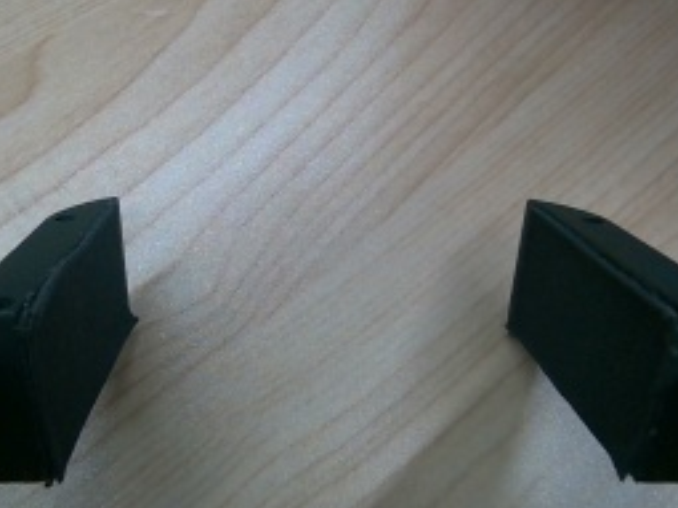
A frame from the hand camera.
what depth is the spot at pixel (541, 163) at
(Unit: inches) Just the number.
5.0
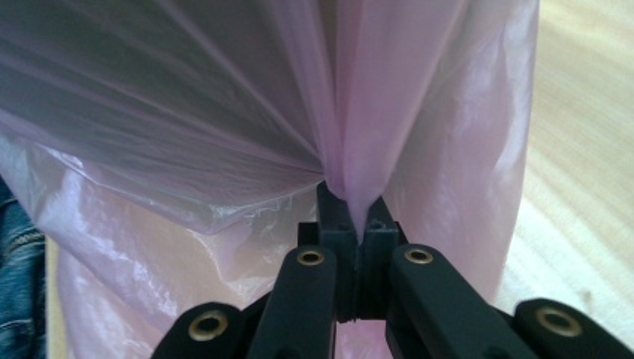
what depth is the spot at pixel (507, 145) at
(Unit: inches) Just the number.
6.7
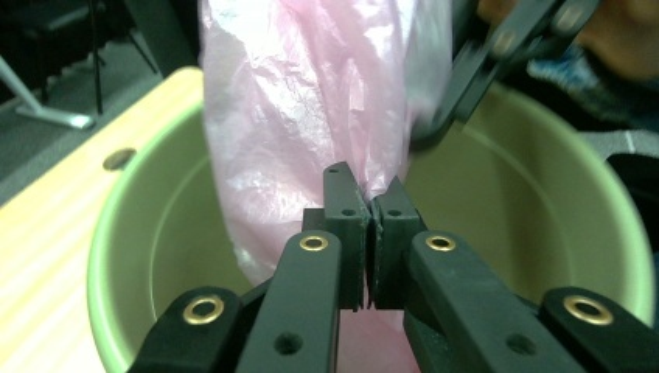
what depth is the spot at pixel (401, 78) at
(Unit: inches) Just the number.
3.9
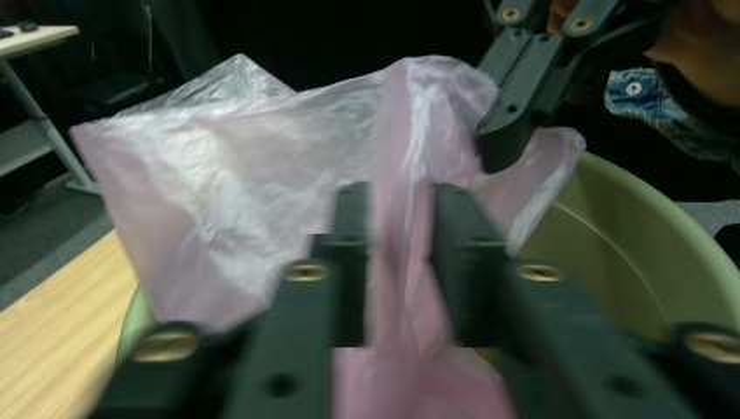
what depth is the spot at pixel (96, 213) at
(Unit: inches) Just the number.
67.6
